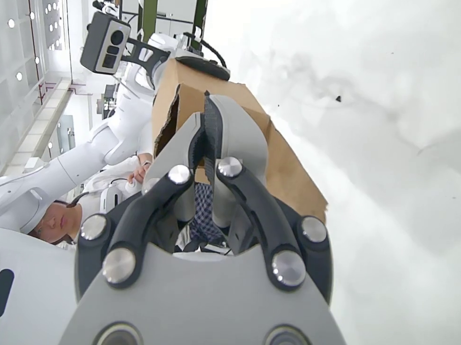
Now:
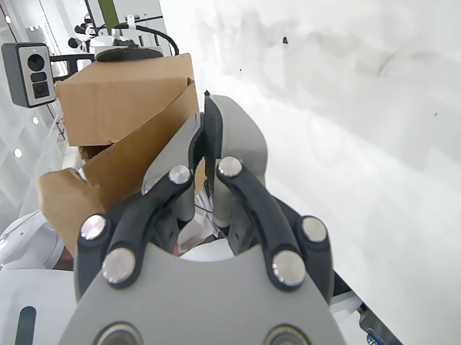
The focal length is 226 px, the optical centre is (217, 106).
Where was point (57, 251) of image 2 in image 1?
[36, 218]
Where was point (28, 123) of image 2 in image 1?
[11, 76]
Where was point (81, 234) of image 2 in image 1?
on the gripper
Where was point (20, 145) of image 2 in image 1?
out of view
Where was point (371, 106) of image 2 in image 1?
[397, 172]
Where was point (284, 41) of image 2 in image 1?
[338, 99]
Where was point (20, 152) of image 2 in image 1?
out of view
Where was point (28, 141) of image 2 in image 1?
[4, 94]
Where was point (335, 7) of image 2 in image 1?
[391, 89]
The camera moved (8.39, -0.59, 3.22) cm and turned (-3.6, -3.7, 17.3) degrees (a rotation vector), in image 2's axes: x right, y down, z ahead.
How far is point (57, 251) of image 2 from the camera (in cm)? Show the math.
Match in image 1: (36, 218)
Lens distortion: too large to triangulate
Depth ≈ 49.4 cm
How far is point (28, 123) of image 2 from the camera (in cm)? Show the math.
Match in image 1: (11, 76)
Lens distortion: too large to triangulate
Depth ≈ 532.1 cm
